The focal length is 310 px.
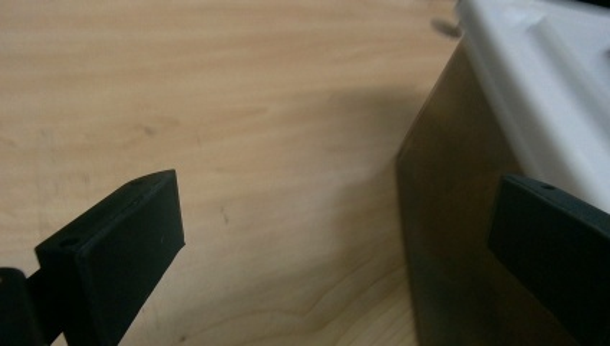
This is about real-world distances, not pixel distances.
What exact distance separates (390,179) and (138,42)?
0.255m

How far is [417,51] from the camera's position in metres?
0.387

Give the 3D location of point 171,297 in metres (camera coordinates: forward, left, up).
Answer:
(0.171, 0.073, -0.068)

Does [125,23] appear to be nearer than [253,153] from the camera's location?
No

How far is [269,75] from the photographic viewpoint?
29.7 centimetres

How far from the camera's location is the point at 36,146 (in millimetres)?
204

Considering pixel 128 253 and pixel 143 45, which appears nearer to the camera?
pixel 128 253

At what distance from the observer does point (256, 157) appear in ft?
0.783

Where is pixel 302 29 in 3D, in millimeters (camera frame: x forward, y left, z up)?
(356, 3, 164)

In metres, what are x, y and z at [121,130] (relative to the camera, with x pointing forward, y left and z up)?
(0.225, 0.133, 0.031)

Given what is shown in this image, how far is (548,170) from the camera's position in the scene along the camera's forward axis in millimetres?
107

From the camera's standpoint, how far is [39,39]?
0.257 meters

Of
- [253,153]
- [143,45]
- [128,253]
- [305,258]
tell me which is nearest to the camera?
[128,253]

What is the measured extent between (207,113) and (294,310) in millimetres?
164

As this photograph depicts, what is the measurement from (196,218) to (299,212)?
0.069 meters

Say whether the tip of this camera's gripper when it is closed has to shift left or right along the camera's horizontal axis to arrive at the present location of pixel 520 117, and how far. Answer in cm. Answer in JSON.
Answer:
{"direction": "right", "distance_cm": 8.1}

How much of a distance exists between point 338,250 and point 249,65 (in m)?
0.193

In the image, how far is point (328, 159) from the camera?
0.254m

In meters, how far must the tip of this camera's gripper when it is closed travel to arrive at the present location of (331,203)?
0.118

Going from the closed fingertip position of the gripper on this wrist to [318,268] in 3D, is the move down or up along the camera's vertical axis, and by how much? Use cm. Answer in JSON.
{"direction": "down", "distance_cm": 5.4}

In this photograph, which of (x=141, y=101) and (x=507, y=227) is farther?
(x=141, y=101)

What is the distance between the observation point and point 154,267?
7.7cm

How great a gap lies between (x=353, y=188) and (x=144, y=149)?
0.156 meters

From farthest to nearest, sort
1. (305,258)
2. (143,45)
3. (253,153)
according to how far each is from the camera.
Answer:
(143,45) → (253,153) → (305,258)

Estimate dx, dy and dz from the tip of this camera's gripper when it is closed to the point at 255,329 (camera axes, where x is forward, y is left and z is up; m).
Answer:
(0.058, 0.037, -0.079)

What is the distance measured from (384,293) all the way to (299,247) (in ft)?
0.203

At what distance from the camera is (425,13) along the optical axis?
457mm
